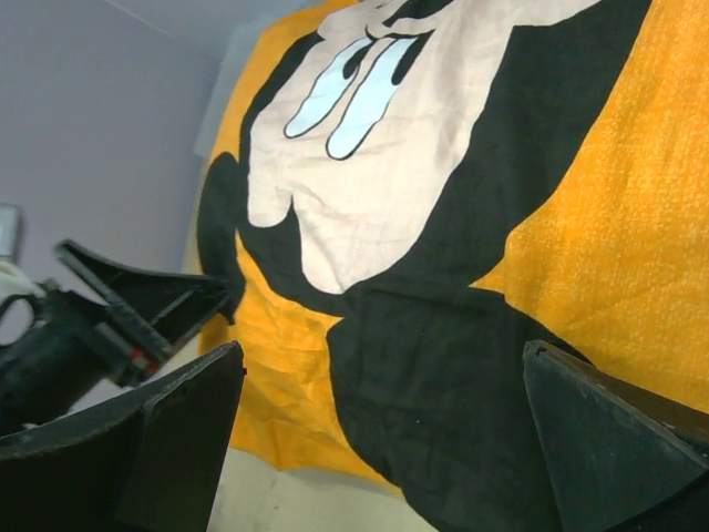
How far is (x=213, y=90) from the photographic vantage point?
896 millimetres

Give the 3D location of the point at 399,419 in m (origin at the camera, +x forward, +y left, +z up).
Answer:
(0.190, -0.018, -0.061)

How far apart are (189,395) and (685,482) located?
0.315ft

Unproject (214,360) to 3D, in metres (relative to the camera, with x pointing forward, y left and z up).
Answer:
(0.133, 0.038, -0.026)

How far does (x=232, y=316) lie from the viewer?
1.136 ft

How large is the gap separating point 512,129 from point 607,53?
38 millimetres

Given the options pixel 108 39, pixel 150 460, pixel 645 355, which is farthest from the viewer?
pixel 108 39

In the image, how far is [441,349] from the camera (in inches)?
6.81

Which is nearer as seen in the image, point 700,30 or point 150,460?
point 150,460

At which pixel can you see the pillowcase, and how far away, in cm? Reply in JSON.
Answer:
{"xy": [708, 200], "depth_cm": 11.4}

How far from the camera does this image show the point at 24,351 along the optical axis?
12.64 inches

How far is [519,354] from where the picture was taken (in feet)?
0.488

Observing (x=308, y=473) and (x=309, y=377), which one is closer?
(x=309, y=377)

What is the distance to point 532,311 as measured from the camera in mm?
148

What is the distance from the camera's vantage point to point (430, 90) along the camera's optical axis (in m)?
0.209

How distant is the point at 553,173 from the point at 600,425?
0.088 meters

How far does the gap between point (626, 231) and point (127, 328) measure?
0.299 meters

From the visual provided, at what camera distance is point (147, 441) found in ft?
0.298
